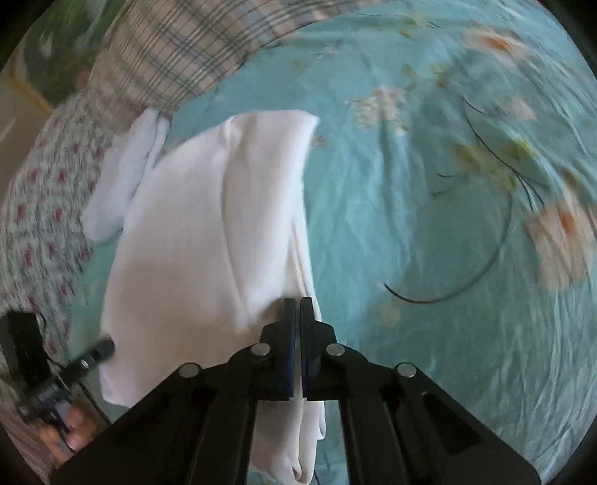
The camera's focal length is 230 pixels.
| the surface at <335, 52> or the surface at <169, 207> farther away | the surface at <335, 52> |
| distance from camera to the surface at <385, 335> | 10.9 cm |
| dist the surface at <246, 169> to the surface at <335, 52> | 24.2 cm |
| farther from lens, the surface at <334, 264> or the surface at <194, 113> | the surface at <194, 113> |
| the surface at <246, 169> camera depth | 15.6 cm |
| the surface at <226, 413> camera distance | 5.1 cm |
